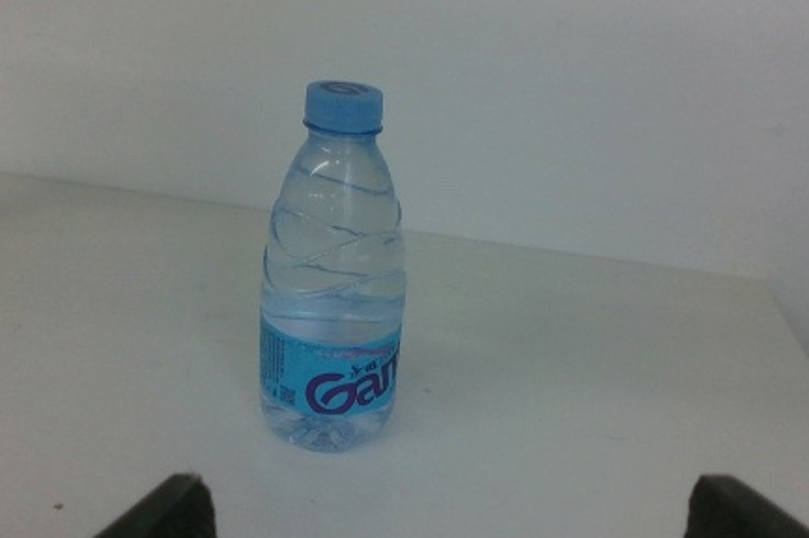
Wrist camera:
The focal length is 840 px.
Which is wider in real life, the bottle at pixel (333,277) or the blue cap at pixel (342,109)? The bottle.
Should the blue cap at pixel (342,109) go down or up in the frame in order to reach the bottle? Down.
